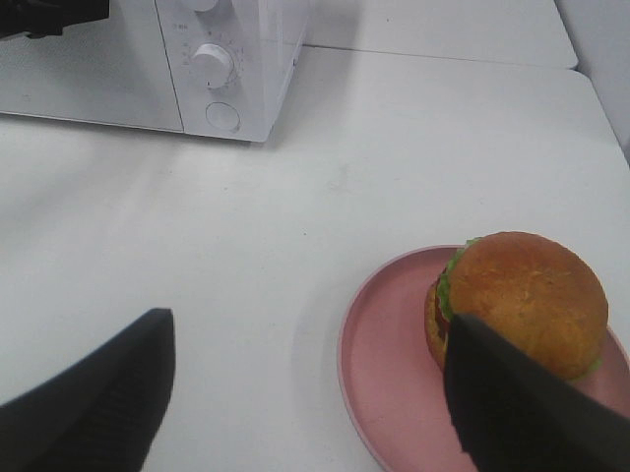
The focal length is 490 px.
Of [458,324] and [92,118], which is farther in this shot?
[92,118]

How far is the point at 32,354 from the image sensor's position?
0.377 metres

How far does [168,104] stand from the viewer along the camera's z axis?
51.4cm

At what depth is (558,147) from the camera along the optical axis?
1.840 feet

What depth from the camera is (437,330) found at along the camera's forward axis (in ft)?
1.199

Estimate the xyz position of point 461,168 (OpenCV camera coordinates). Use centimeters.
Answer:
(15.7, -5.3, 53.3)

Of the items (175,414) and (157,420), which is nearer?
(157,420)

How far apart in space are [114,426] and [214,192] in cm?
43.0

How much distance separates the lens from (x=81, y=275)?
42.7cm

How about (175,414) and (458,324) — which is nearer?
(458,324)

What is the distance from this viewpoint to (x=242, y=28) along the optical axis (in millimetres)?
440

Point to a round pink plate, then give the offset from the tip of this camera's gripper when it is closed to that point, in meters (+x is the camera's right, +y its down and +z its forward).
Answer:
[389,365], offset (0.055, 0.080, 0.251)

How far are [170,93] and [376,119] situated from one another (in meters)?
0.236

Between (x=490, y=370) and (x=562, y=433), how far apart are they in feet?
0.078

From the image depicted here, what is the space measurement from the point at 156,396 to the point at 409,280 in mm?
333

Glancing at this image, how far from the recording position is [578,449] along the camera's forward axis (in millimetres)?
74

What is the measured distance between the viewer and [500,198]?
0.503 m

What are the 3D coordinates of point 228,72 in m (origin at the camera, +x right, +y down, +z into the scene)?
(-0.081, -0.136, 0.461)
